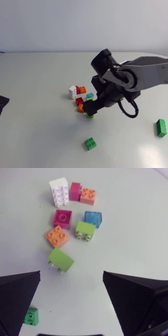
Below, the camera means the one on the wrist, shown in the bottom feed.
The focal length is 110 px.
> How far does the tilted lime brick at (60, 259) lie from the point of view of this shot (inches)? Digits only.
5.2
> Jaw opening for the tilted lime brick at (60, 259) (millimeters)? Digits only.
22
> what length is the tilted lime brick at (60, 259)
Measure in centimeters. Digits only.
3.1
